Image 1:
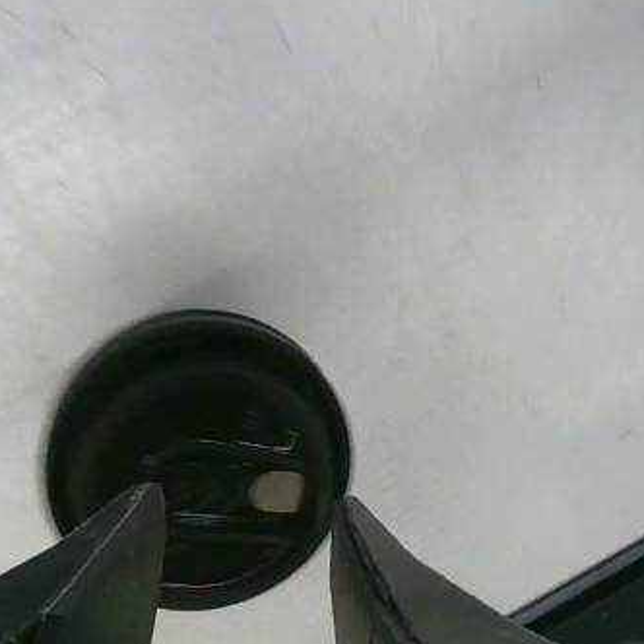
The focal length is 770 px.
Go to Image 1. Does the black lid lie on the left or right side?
left
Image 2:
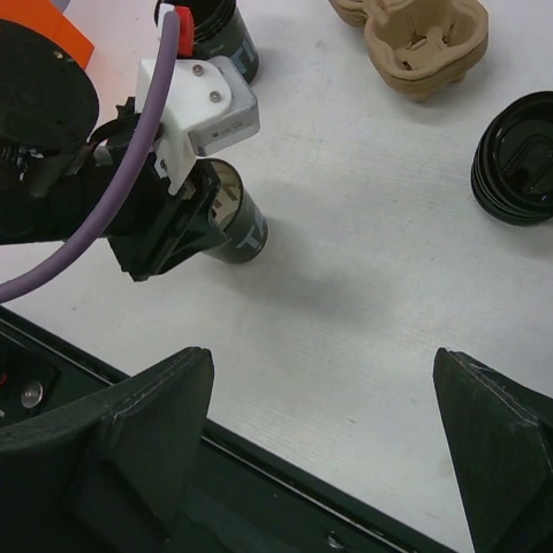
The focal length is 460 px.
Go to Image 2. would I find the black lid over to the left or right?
right
